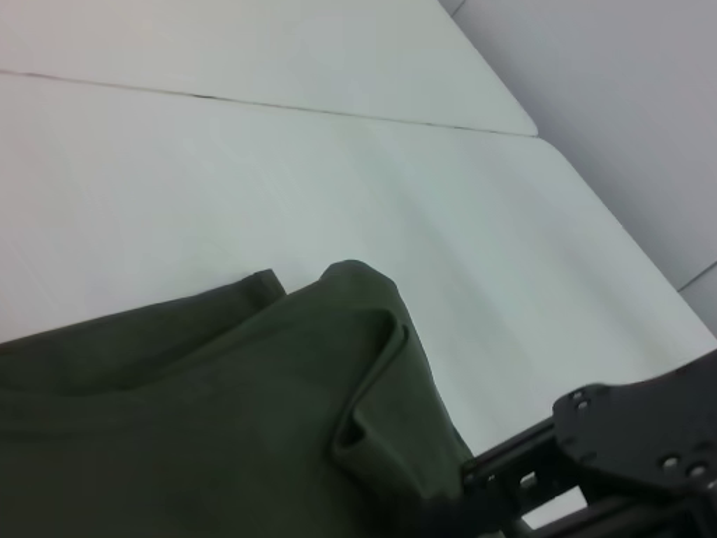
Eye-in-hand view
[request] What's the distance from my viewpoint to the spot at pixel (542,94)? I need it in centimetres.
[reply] 89.2 centimetres.
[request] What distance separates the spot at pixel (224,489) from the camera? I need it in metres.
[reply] 0.303 metres.
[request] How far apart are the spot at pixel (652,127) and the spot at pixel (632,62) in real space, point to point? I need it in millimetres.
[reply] 66 millimetres.
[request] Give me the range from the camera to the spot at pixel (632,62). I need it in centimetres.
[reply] 83.9 centimetres.
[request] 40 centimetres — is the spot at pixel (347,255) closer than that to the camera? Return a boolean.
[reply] False
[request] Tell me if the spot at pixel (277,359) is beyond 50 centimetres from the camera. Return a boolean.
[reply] False
